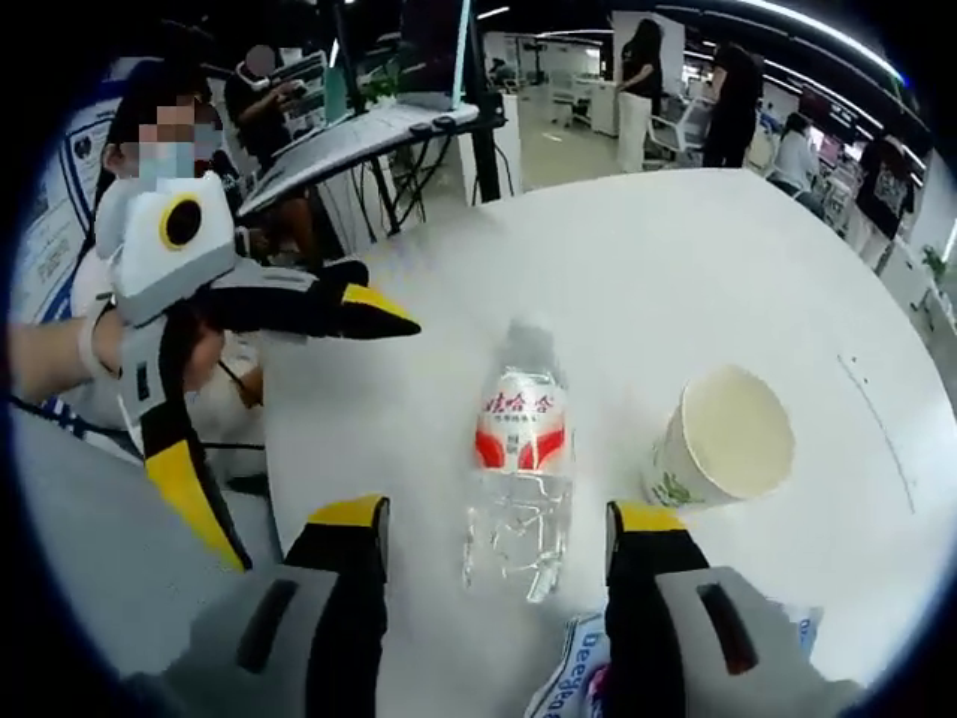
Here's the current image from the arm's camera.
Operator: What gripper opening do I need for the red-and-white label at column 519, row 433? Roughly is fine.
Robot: It's about 0.04 m across.
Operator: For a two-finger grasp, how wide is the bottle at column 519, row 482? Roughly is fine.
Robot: Maybe 0.05 m.
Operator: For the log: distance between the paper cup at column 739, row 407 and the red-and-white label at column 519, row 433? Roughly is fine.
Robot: I get 0.12 m.
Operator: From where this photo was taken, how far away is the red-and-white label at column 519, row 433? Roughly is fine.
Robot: 0.15 m.
